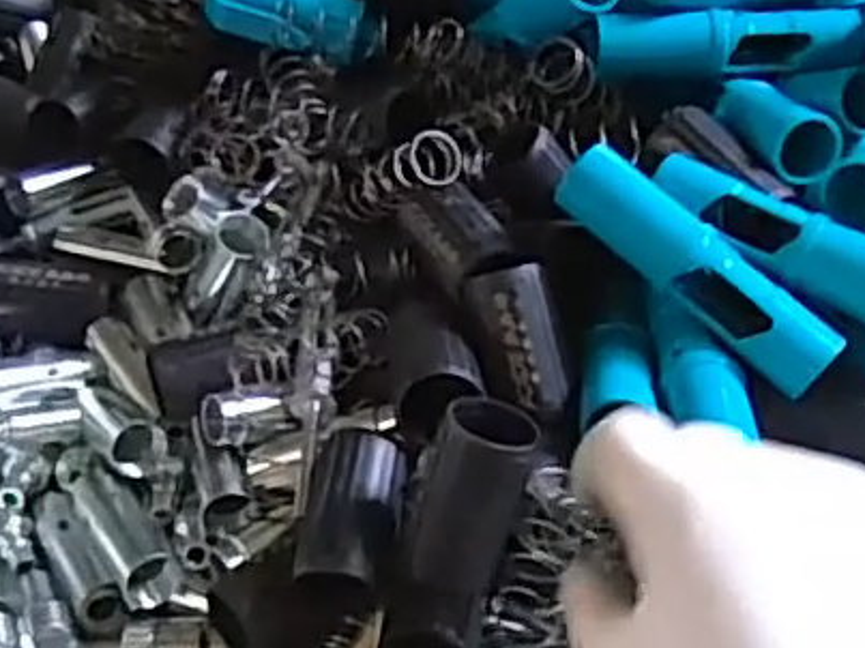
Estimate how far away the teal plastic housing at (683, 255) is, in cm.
46.2
